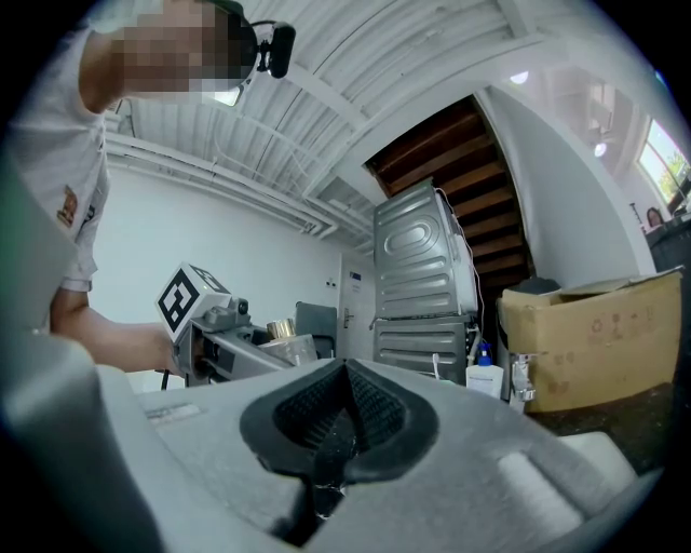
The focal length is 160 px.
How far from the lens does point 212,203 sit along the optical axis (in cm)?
166.5

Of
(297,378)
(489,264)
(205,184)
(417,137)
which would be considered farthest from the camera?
(489,264)

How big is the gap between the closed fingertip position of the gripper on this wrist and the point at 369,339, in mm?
3130

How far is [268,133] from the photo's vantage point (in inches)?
52.87

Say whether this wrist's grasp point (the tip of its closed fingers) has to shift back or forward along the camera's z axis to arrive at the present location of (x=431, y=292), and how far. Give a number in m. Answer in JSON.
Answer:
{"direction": "forward", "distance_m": 0.659}

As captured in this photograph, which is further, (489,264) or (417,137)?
(489,264)

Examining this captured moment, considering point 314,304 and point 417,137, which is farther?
point 314,304

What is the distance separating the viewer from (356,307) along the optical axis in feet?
9.72

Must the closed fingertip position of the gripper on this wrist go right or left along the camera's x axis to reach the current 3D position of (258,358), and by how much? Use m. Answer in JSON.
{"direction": "left", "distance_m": 0.067}

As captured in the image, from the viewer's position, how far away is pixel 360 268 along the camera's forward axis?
330.2cm

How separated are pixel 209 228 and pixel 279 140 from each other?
131.5 cm

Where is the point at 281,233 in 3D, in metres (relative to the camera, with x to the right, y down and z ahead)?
(-0.966, -0.607, 2.285)

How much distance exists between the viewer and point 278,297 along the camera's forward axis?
6.622 ft

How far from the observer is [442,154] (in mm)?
1308

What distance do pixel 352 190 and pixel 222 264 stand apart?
1.94 meters

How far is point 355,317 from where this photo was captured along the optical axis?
9.418 ft

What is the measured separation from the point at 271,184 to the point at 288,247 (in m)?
0.96

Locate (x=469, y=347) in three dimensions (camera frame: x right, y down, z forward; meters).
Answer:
(0.547, 0.324, 0.591)

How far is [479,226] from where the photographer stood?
1.55 metres

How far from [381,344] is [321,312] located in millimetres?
1432

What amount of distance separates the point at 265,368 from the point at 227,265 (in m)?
2.07

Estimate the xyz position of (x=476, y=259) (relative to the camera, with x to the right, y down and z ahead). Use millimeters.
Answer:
(1783, -205, 1882)

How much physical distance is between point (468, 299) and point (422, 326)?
257 millimetres

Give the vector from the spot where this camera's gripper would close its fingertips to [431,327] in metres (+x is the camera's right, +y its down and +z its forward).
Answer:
(0.418, 0.204, 0.611)

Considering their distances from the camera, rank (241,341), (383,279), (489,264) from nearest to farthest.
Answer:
(241,341) → (383,279) → (489,264)

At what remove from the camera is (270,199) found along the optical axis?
1.94 metres

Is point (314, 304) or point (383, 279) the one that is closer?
point (383, 279)
